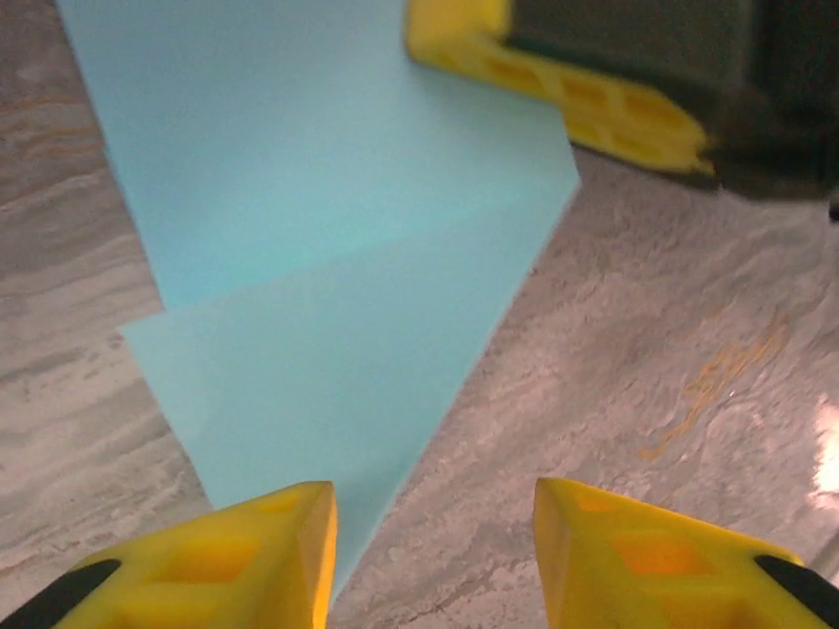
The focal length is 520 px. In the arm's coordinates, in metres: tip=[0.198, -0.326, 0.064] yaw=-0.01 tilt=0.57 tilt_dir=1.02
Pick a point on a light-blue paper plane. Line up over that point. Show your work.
Light-blue paper plane: pixel (281, 235)
Going straight down, the gripper lands at: (377, 449)
Offset right in the picture: about -0.026 m
Offset up in the picture: about 0.055 m
Picture right, in the arm's axes = (cos(yaw), sin(yaw)) = (cos(-0.01), sin(-0.01)) = (1.000, -0.010)
Picture up, in the arm's axes = (-sin(yaw), cos(yaw)) = (0.010, 1.000)
Move = offset right * picture right + offset up * picture up = -0.026 * (1.000, -0.010) + 0.055 * (0.010, 1.000) = (-0.025, 0.055) m
New position = tip + move = (0.198, -0.326) + (-0.025, 0.055) = (0.173, -0.271) m
Distance to move = sqrt((-0.025)^2 + 0.055^2) = 0.060 m
Already lined up (within 0.02 m)? 0.060 >= 0.02, so no
